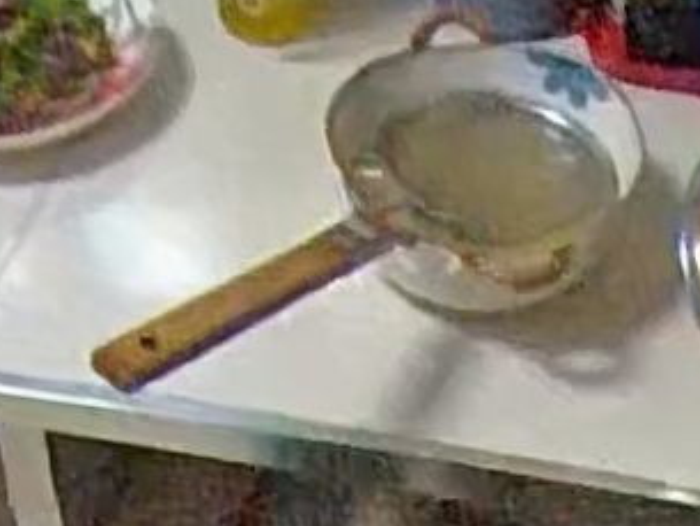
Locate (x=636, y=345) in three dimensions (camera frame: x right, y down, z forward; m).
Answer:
(0.163, 0.048, 0.882)

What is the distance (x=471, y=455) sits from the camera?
34.03 inches

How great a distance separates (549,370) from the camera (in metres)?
0.888

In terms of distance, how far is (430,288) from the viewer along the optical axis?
0.908 meters

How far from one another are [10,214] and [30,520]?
0.199 metres

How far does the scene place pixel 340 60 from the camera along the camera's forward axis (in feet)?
3.569

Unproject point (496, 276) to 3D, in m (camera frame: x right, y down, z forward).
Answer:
(0.082, 0.008, 0.869)

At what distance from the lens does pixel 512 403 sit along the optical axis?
0.883 meters

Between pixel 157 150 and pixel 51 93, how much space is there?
11.3 cm

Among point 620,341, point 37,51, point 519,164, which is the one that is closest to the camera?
point 620,341

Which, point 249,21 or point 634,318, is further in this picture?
point 249,21

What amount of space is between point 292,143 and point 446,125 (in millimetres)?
116

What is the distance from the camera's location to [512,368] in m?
0.898

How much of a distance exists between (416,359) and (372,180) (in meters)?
0.129

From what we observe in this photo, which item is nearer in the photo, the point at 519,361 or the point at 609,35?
the point at 519,361

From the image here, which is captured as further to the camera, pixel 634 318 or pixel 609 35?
pixel 609 35

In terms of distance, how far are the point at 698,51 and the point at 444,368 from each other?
329 millimetres

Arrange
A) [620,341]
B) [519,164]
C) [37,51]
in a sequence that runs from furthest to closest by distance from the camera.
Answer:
[37,51]
[519,164]
[620,341]

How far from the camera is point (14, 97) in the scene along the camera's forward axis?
1.064m

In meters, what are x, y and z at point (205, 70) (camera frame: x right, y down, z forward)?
(-0.098, -0.131, 1.073)

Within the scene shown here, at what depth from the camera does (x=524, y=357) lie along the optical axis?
2.946 feet

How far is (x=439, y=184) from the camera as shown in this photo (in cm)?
98.5

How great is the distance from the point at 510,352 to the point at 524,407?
0.040m
